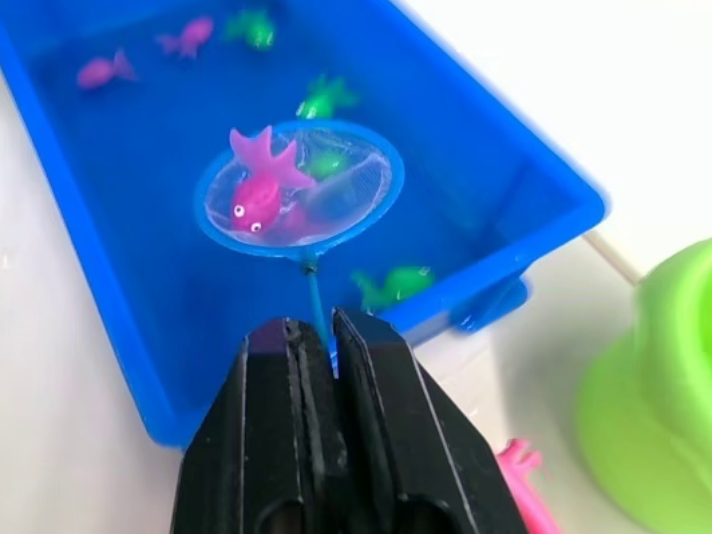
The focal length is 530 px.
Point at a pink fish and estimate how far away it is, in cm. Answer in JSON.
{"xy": [197, 32], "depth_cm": 34.4}
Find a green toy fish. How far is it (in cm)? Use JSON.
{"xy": [250, 26], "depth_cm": 34.7}
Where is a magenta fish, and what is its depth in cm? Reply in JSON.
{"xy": [256, 204], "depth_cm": 19.8}
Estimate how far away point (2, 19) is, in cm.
31.4
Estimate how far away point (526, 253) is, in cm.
20.1
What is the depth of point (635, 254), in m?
0.272
